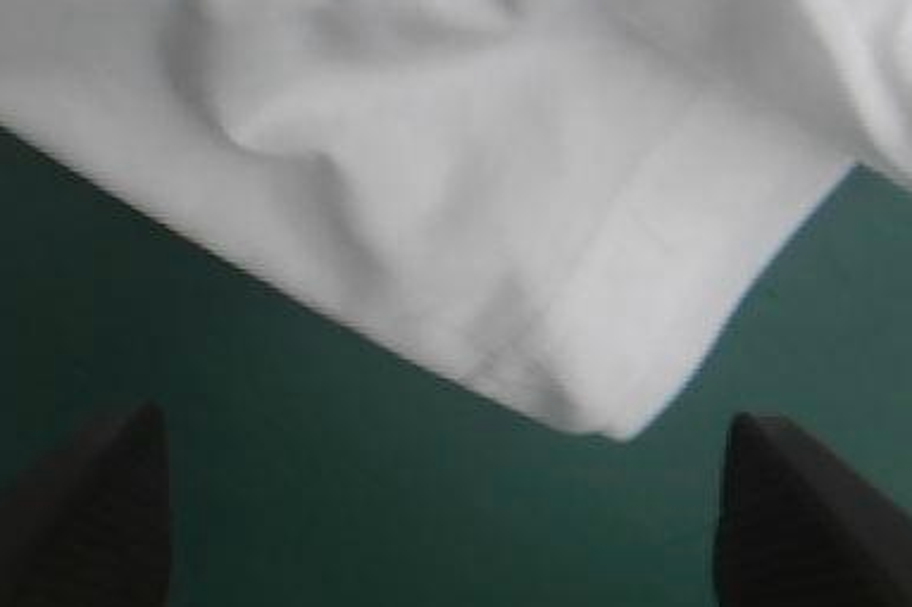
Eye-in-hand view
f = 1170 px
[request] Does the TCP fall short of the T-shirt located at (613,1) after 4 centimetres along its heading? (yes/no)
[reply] Yes
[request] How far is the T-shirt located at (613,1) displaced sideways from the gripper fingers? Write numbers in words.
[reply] Three centimetres to the right
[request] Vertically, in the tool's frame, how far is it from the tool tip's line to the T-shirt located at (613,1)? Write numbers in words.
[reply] Three centimetres up
